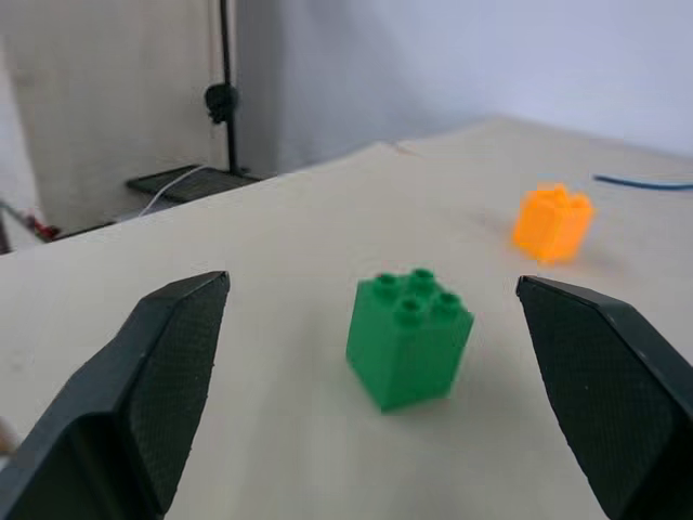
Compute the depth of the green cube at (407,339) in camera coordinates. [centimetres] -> Approximately 13.4 centimetres.
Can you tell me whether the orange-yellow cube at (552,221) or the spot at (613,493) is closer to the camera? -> Should be the spot at (613,493).
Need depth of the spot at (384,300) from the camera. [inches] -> Somewhere near 5.7 inches.
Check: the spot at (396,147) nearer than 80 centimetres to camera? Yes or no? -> yes
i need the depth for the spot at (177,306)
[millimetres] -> Roughly 73 millimetres from the viewpoint.
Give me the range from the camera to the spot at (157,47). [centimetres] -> Its depth is about 77.0 centimetres.
